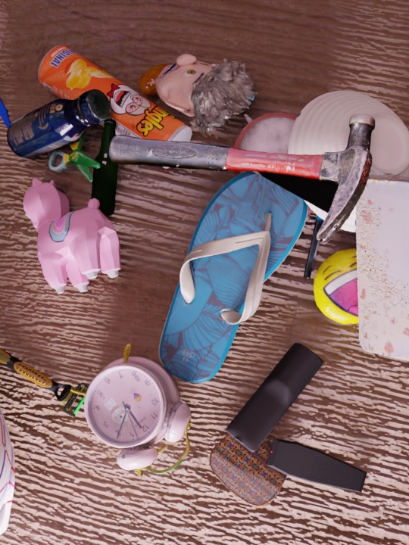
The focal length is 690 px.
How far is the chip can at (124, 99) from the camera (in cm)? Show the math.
Edges: (48, 51), (189, 140)
Physical size parallel to the image plane ≈ 21.9 cm
Size in the image = sqrt((189 - 48)^2 + (140 - 51)^2) = 167 px
Depth = focal length * physical size / size in the image = 690 * 21.9 / 167 = 90.5 cm
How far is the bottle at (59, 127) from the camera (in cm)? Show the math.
Edges: (10, 147), (108, 99)
Physical size parallel to the image plane ≈ 14.1 cm
Size in the image = sqrt((108 - 10)^2 + (147 - 99)^2) = 109 px
Depth = focal length * physical size / size in the image = 690 * 14.1 / 109 = 89.3 cm
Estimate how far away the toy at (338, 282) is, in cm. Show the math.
Edges: (339, 250), (341, 324)
Physical size parallel to the image plane ≈ 9.1 cm
Size in the image = sqrt((341 - 339)^2 + (324 - 250)^2) = 74 px
Depth = focal length * physical size / size in the image = 690 * 9.1 / 74 = 84.9 cm
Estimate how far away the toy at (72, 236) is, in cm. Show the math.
Edges: (53, 182), (53, 289)
Physical size parallel to the image plane ≈ 13.8 cm
Size in the image = 289 - 182 = 107 px
Depth = focal length * physical size / size in the image = 690 * 13.8 / 107 = 89.0 cm
